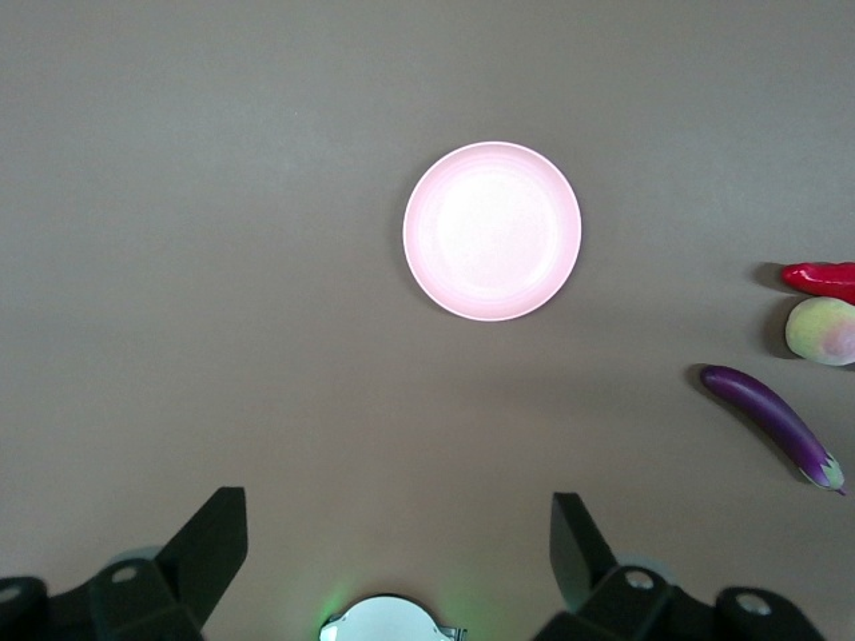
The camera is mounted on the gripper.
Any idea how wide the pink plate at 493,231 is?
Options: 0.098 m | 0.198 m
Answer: 0.198 m
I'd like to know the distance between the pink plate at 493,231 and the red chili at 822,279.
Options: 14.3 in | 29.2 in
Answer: 14.3 in
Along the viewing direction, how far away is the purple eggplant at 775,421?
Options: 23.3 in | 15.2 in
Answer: 23.3 in
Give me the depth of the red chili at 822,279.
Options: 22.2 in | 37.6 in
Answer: 22.2 in
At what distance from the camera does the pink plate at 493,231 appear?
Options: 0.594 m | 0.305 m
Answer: 0.594 m
